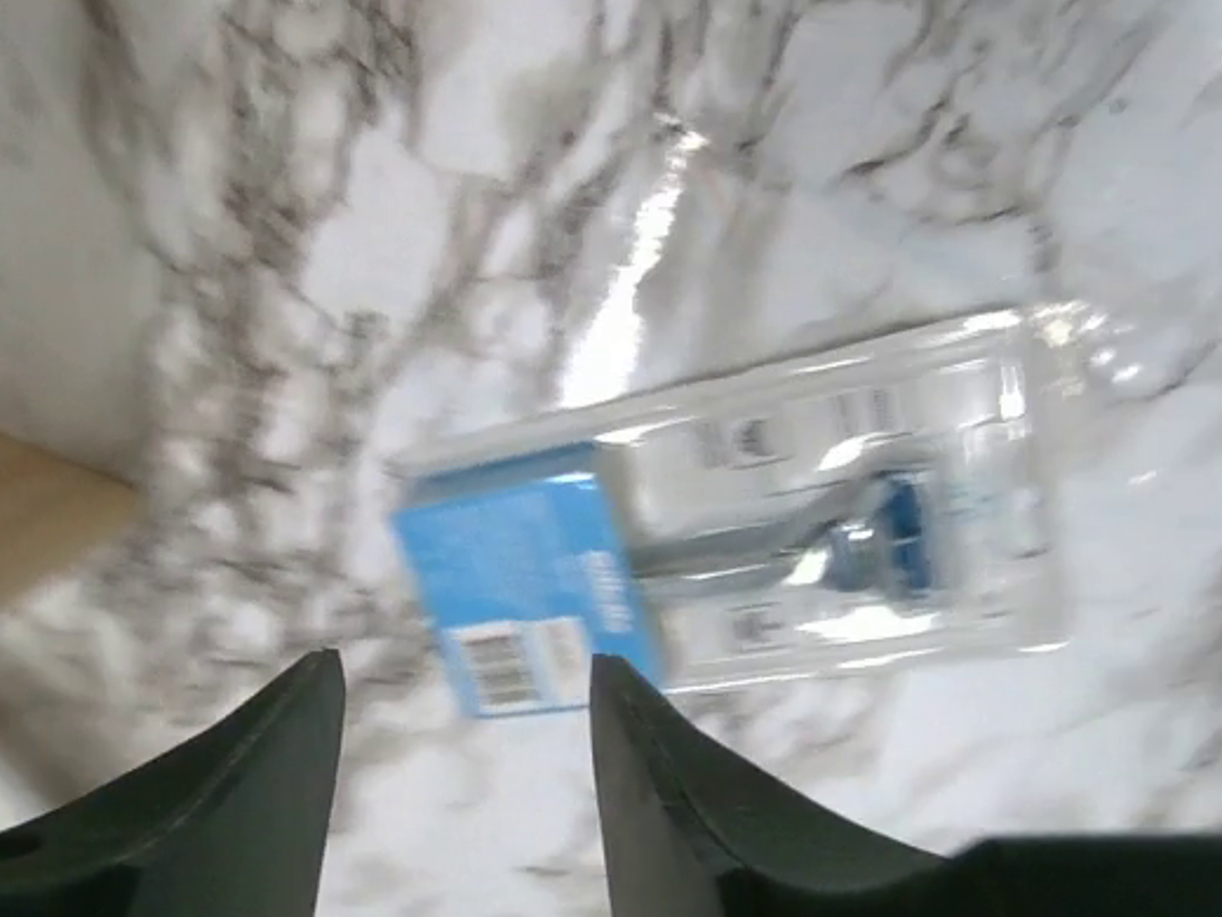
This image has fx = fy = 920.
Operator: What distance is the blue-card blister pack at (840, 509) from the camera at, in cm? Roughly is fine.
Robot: 27 cm
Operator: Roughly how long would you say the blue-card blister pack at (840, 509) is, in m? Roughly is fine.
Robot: 0.19 m
